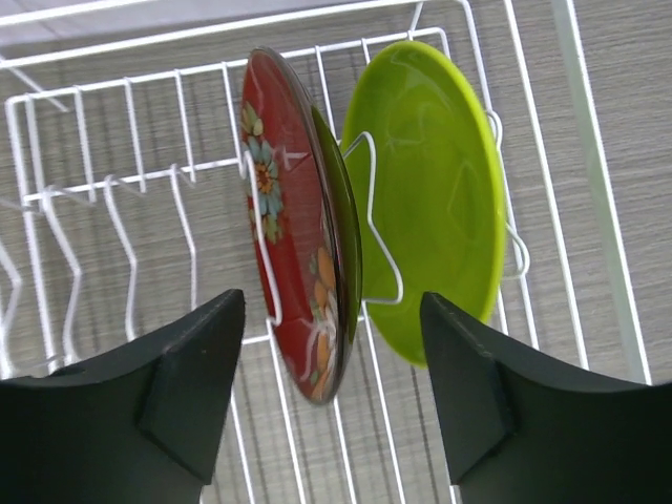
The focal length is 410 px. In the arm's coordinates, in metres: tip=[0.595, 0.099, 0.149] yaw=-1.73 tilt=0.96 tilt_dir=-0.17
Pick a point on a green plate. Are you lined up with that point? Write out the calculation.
Green plate: at (439, 210)
Spot straight below the gripper: (328, 295)
Offset right in the image ≈ 0.048 m
Offset up in the image ≈ 0.040 m
Image right, in the arm's axes = (cos(yaw), sin(yaw)) = (cos(-1.73), sin(-1.73)) = (-0.159, -0.987)
Image up, in the arm's axes = (-sin(yaw), cos(yaw)) = (0.987, -0.159)
Move = offset right × image right + offset up × image up = 0.048 × (-0.159, -0.987) + 0.040 × (0.987, -0.159) = (0.032, -0.054) m
Goal = tip + move = (0.595, 0.099) + (0.032, -0.054) = (0.627, 0.045) m
Distance to move = √(0.032² + (-0.054)²) = 0.063 m
Lined up (within 0.02 m)? 0.063 ≥ 0.02, so no
